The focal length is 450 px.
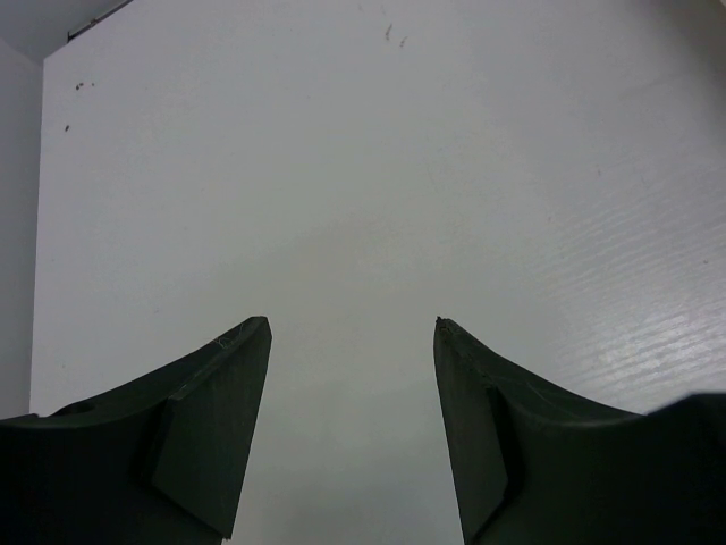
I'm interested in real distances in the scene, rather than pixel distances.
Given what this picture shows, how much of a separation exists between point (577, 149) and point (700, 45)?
8.1 centimetres

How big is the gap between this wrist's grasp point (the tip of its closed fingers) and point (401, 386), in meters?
0.10

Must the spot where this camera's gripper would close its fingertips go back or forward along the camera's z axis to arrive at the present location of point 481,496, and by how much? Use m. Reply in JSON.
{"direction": "back", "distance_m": 0.059}

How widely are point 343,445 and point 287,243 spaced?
0.13m

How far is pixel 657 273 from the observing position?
0.21m

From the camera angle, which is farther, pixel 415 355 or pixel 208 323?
pixel 208 323

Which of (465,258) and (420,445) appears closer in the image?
(420,445)

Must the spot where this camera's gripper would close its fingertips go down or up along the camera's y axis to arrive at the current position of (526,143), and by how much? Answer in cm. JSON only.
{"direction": "up", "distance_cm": 9.2}

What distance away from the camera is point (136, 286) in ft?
1.08

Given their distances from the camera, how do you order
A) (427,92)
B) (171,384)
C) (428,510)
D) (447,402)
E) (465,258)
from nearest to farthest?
(171,384)
(447,402)
(428,510)
(465,258)
(427,92)

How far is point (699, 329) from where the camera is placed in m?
0.20

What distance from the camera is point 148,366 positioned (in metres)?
0.30

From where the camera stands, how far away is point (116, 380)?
31.0 centimetres

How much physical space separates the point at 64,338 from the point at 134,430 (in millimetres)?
340

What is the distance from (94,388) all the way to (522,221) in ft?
1.01

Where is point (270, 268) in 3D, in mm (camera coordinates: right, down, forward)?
(-63, -3, 290)

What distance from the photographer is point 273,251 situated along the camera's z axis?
0.29 metres

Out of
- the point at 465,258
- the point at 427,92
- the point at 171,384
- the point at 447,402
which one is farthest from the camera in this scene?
the point at 427,92

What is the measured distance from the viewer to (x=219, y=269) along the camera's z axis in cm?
30.6

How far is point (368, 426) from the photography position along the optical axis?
238 millimetres

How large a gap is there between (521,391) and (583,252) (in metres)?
0.17

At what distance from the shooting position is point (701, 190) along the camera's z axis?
0.21 m

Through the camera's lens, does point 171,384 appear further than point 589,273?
No

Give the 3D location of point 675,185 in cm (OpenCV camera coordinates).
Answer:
(15.2, -4.3, 21.7)

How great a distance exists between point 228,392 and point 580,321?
0.569ft

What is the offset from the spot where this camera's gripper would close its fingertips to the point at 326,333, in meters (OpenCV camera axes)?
(-0.017, 0.017, 0.113)

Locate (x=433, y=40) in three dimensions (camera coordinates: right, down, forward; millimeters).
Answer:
(45, -157, 298)
